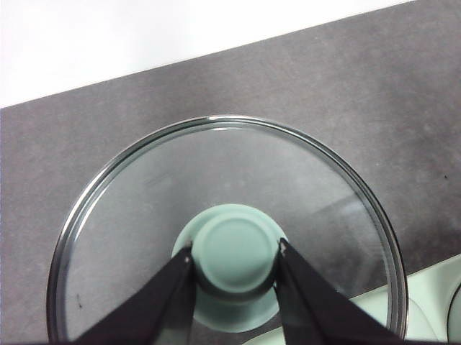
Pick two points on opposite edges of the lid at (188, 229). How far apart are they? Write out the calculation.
True size ≈ 15.4 cm
Opposite edges: (63, 229), (391, 229)
Apparent size = 391 - 63 = 328 px
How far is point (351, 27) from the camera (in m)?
0.516
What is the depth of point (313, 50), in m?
0.495
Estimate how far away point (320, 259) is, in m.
0.365
